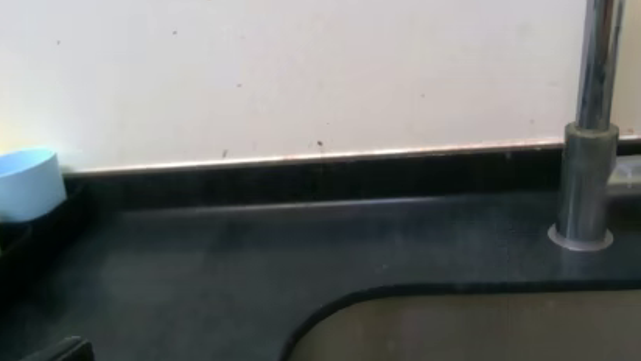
How far is the point at (44, 308) from where the picture was taken? Answer in m. Number only.
0.366
Estimate the distance between the camera and the point at (145, 262). Answer in m. Number only.
0.402
distance camera the point at (478, 125)
Answer in m. Number only.
0.437
Give me the depth of the point at (371, 154). Answer in m. Number only.
0.447
Give the depth of the point at (3, 321) relative to the camera. Answer in m. Number only.
0.360
In this picture, how far from the camera is the point at (308, 220)? Answer in m. Number only.
0.422
What distance is the point at (101, 164) from the camera at? Answer in m. Number only.
0.510
